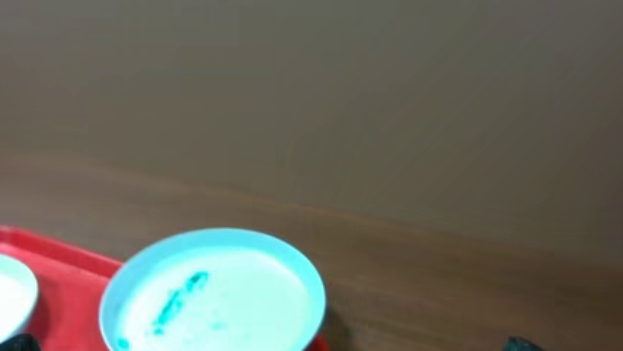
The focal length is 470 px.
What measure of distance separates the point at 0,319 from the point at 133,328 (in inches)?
4.43

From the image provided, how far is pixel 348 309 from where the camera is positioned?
450 mm

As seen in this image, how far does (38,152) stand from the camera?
766mm

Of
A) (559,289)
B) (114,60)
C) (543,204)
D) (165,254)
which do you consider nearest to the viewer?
(165,254)

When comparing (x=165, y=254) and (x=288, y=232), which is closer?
(x=165, y=254)

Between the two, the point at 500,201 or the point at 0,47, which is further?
the point at 0,47

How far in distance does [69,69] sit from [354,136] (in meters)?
0.45

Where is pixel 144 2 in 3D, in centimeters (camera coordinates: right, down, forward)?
(-22.8, -23.7, 63.1)

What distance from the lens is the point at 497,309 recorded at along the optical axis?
1.561ft

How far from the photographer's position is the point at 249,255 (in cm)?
46.3

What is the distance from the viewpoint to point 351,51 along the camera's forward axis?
58.6 centimetres

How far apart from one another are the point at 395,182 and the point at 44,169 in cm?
52.4

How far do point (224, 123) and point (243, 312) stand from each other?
33.0 cm

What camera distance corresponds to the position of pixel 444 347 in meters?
0.41

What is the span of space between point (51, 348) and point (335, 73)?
431mm

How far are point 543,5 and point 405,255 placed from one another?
0.31 meters

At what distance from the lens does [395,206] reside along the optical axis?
2.091 ft

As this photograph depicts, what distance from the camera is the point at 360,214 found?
2.144 ft

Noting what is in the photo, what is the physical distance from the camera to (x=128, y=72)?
0.67 m

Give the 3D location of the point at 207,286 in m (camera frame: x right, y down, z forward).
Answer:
(-0.095, 0.101, 0.423)

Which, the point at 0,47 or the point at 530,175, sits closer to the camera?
the point at 530,175

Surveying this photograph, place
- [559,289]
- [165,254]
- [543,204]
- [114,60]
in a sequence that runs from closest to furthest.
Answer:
[165,254]
[559,289]
[543,204]
[114,60]

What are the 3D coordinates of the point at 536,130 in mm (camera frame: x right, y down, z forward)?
(256, -51, 563)
